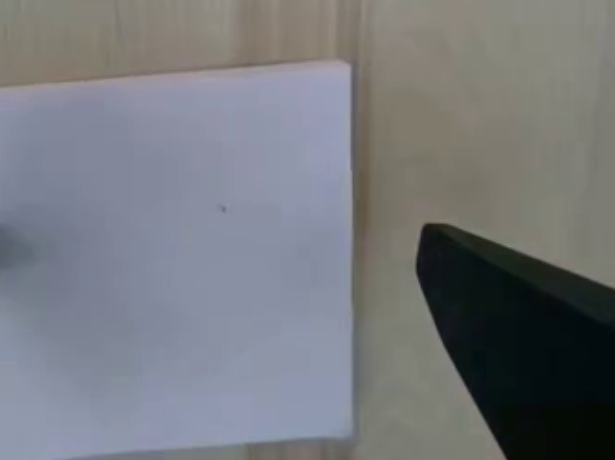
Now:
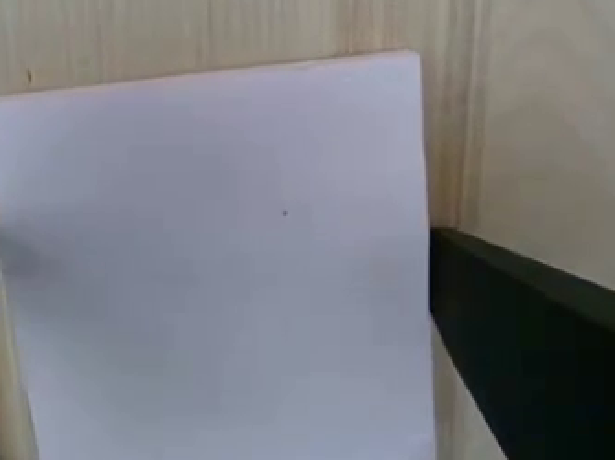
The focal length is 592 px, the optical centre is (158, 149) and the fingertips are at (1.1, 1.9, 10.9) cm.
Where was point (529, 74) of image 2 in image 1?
[408, 67]
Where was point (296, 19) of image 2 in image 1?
[200, 19]
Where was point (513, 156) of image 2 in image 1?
[394, 143]
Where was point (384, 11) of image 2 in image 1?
[281, 12]
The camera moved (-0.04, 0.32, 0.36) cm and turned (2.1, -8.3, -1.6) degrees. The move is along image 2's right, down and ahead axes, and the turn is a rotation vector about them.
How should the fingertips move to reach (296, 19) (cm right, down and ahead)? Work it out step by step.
In image 1: (200, 19)
Lens distortion: small
With the camera's turn undone = (200, 19) rotated by (-2.1, 8.3, 1.6) degrees = (290, 42)
Parallax in y = 42 - 19 = 23 px
Pixels from centre = 42 - 149 = -107 px
Depth = (focal length · move down - pixels from centre · move ahead) / parallax = (592 · 0.32 - (-107) · 0.36) / 23 = (189.44 - (-38.52)) / 23 = 227.96 / 23 = 9.9 cm
Right of the camera = (x - centre x) · depth / focal length = (296 - 158) · 9.9 / 592 = 2.3 cm
Down from the camera = (y - centre y) · depth / focal length = (19 - 149) · 9.9 / 592 = -2.2 cm
From the fingertips = (right, down, depth) - fingertips = (2.3, -2.2, 9.9) - (1.1, 1.9, 10.9) = (1.2, -4.1, -1.0) cm
Between the fingers? no
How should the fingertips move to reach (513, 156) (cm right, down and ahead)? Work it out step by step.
In image 1: (394, 143)
Lens distortion: small
With the camera's turn undone = (394, 143) rotated by (-2.1, 8.3, 1.6) degrees = (500, 173)
Parallax in y = 173 - 156 = 17 px
Pixels from centre = 173 - 149 = 24 px
Depth = (focal length · move down - pixels from centre · move ahead) / parallax = (592 · 0.32 - 24 · 0.36) / 17 = (189.44 - 8.64) / 17 = 180.8 / 17 = 10.6 cm
Right of the camera = (x - centre x) · depth / focal length = (513 - 158) · 10.6 / 592 = 6.4 cm
Down from the camera = (y - centre y) · depth / focal length = (156 - 149) · 10.6 / 592 = 0.1 cm
From the fingertips = (right, down, depth) - fingertips = (6.4, 0.1, 10.6) - (1.1, 1.9, 10.9) = (5.3, -1.8, -0.3) cm
Between the fingers? no
